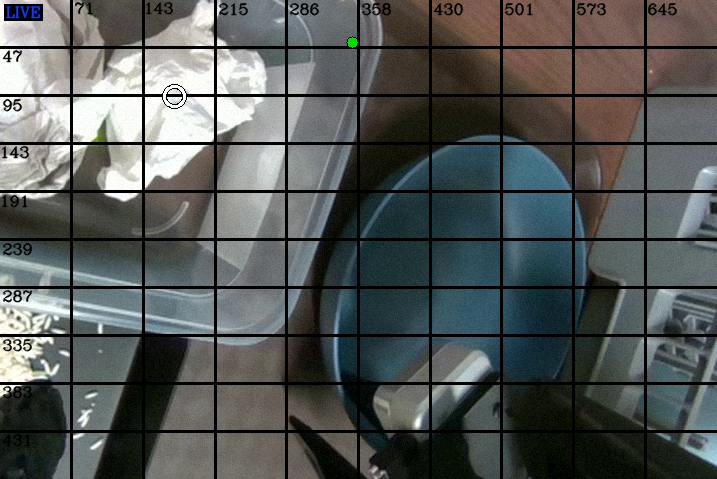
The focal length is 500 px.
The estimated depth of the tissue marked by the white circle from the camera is 0.184 m.
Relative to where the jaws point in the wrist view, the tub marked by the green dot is 0.053 m up.
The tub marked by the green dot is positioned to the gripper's right.
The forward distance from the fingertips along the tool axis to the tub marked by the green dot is 0.121 m.
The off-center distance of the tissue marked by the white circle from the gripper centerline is 0.040 m to the left.
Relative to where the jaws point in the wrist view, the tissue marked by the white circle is 0.035 m up.
